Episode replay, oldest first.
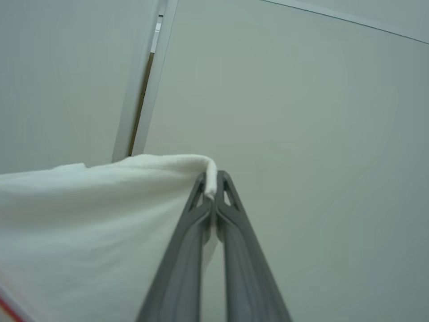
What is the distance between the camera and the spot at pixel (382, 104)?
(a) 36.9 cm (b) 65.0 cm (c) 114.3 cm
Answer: b
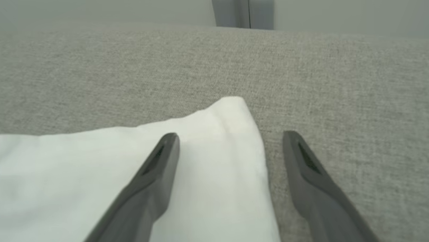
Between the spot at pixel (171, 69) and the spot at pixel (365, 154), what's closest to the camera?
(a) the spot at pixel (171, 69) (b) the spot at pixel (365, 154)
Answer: b
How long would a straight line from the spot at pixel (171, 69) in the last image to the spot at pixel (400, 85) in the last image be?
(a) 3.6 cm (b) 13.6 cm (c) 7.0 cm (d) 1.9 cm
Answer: b
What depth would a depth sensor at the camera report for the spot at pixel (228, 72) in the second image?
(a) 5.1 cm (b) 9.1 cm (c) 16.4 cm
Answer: c
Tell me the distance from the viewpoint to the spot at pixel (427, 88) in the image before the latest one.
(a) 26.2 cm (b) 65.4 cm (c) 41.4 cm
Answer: b
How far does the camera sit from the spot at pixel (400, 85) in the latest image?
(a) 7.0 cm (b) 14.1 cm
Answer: b
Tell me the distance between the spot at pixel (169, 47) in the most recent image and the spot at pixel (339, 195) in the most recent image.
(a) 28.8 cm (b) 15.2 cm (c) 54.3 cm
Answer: b
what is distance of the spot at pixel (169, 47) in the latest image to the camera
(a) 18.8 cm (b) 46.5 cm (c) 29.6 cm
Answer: a
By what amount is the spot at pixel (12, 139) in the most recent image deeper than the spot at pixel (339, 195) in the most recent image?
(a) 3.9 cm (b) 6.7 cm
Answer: b
